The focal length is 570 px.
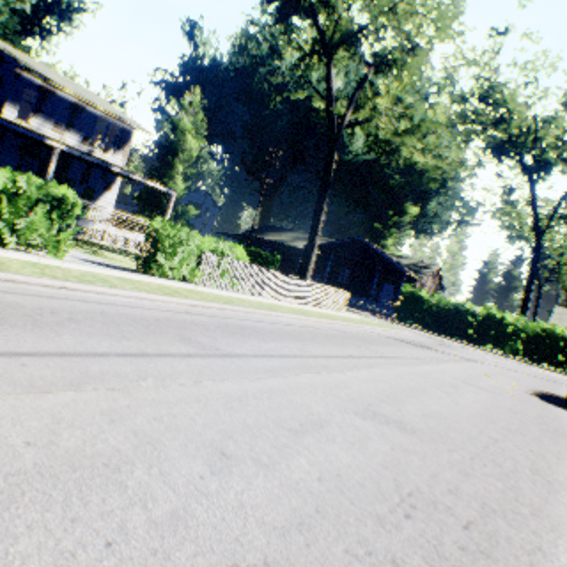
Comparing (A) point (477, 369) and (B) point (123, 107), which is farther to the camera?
(B) point (123, 107)

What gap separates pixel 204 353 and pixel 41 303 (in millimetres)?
2343

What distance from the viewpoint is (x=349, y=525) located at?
3413 mm

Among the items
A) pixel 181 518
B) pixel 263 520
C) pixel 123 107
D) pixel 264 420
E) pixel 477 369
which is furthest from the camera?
pixel 123 107

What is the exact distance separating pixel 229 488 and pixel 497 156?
59339 millimetres

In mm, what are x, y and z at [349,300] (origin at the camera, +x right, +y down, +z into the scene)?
(6106, 1556, 56232)

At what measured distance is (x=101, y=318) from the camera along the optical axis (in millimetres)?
7780

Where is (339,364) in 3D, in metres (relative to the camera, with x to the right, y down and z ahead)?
(0.95, 1.45, 10.54)

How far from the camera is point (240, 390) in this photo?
19.6ft

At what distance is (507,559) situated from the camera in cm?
369

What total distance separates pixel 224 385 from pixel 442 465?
7.31 ft

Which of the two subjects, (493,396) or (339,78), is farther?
(339,78)

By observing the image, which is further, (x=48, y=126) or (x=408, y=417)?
(x=48, y=126)

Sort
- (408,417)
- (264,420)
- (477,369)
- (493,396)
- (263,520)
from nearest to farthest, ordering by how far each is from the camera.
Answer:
(263,520) < (264,420) < (408,417) < (493,396) < (477,369)

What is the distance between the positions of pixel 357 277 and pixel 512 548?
58170 millimetres

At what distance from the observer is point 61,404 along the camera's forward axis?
382cm

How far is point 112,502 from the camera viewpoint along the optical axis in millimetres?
2734

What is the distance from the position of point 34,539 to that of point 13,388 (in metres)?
1.87

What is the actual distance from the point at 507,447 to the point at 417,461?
2.62 m

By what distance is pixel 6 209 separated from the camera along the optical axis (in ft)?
38.8

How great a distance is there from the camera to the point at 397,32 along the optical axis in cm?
3078

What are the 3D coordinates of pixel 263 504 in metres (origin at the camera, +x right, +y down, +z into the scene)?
(-0.14, 1.26, 3.30)

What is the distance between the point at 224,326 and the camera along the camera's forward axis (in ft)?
35.9
